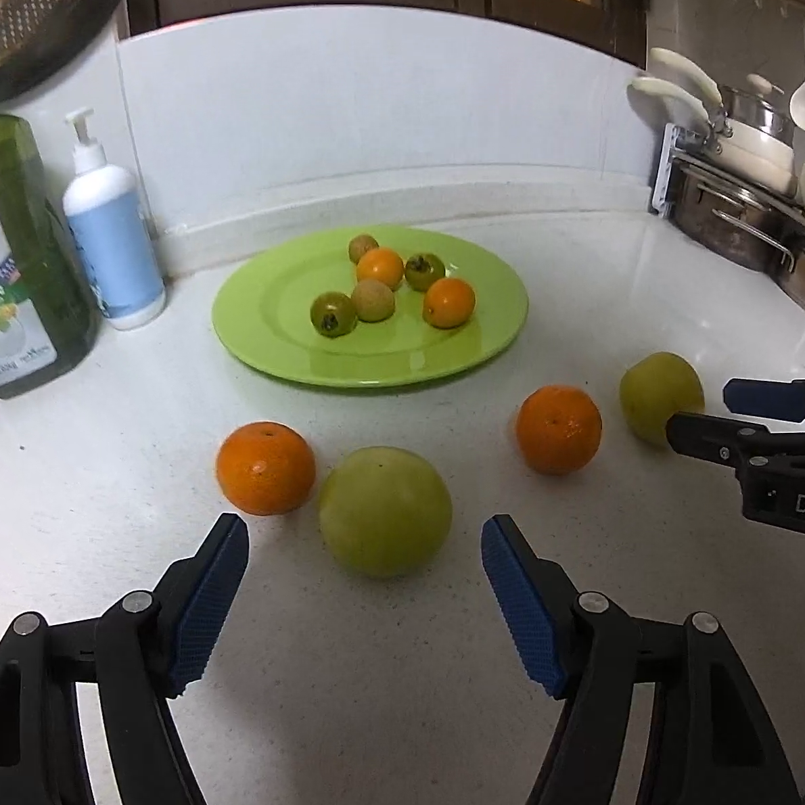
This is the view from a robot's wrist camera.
Carrying the rack near (x=663, y=170) to the green plate near (x=262, y=333) means a horizontal move to the left in the frame.
If the robot picked up the orange near (x=266, y=469), it would carry it to the rack near (x=663, y=170) by moving it to the right in the frame.
Sliding the green plate near (x=262, y=333) over to the orange near (x=266, y=469) would move it in the image in this vertical direction: down.
Left/right direction to push the white pump bottle near (x=113, y=238) to the green plate near (x=262, y=333): right.
Camera depth of the rack near (x=663, y=170) relative to the orange near (x=266, y=469): farther.
